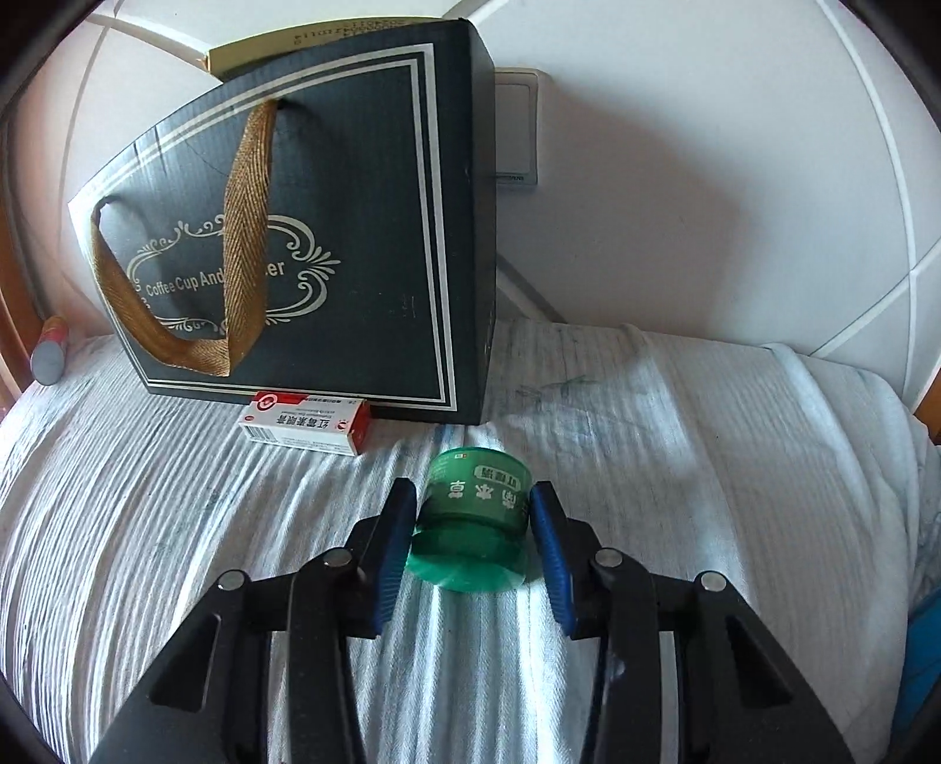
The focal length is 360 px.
The real width of the green jar is roughly 3.5 cm.
From the green jar near 469,542 to the black gift box near 383,200 it is 11.7 cm.
The distance from the camera to the green jar is 10.4 cm.
From where the picture was taken, the black gift box is about 11.0 cm away.
